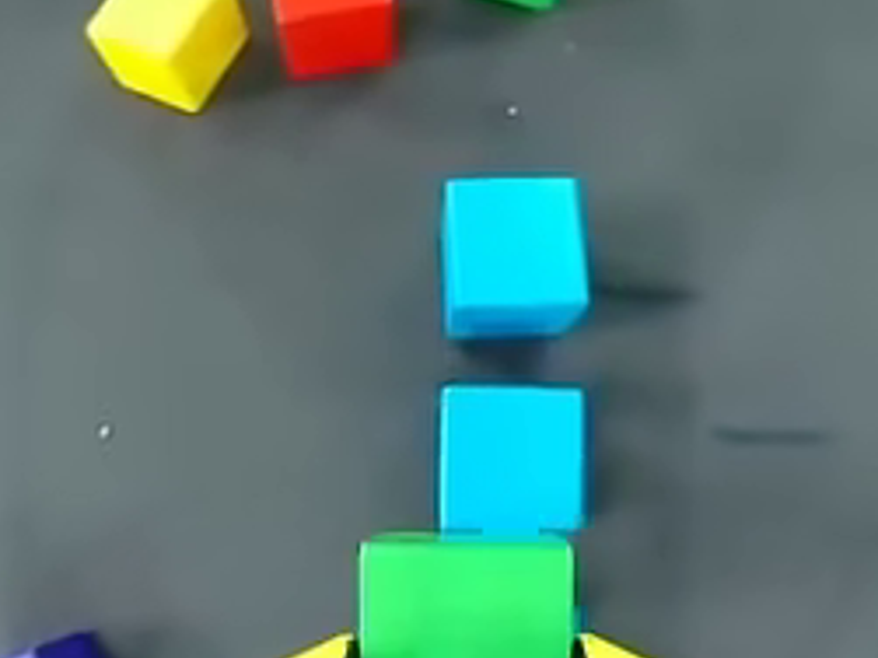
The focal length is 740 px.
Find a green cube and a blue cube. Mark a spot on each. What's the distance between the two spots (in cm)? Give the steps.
Green cube: pixel (463, 614), depth ~ 9.7 cm
Blue cube: pixel (519, 225), depth ~ 16.0 cm
Offset across the image ~ 6.6 cm
Depth offset = 16.0 - 9.7 = 6.3 cm
Total distance = sqrt(offset across the image**2 + depth offset**2) = sqrt(6.6**2 + 6.3**2) = 9.1 cm
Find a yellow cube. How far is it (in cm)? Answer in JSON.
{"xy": [169, 33], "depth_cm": 15.9}
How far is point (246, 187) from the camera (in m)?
0.186
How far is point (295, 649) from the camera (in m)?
0.169
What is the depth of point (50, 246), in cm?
17.8
